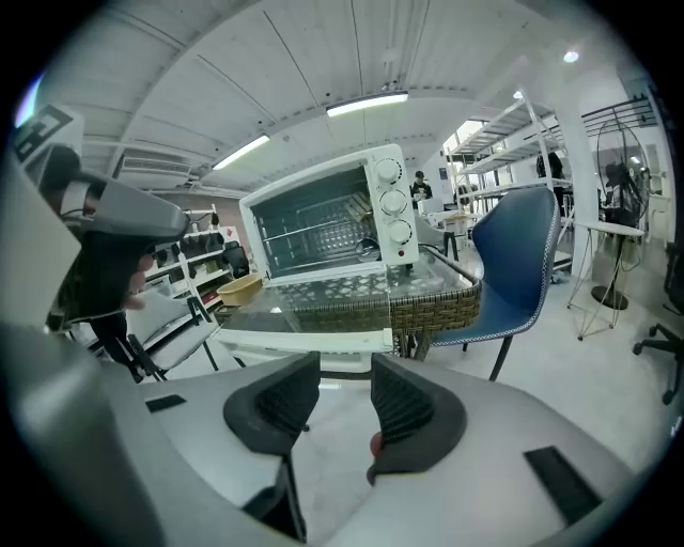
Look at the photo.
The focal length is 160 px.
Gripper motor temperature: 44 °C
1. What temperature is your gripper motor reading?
44 °C
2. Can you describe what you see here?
A white toaster oven with its glass door open sits on a woven table beside a blue chair, in a bright white room with shelves, a fan and a person in the background.
3. Does the surface at 457,267 or the oven at 326,219 sit farther from the camera?
The oven at 326,219
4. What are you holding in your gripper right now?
Nothing, it's empty.
5. The oven at 326,219 from the surface at 341,401, distance?
87.1 cm
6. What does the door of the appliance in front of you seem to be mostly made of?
It seems to be mostly glass.
7. What distance separates the surface at 235,213 from the surface at 462,180?
716.4 cm
8. What's nearer the camera in this picture, the surface at 341,401 or the surface at 451,302?
The surface at 451,302
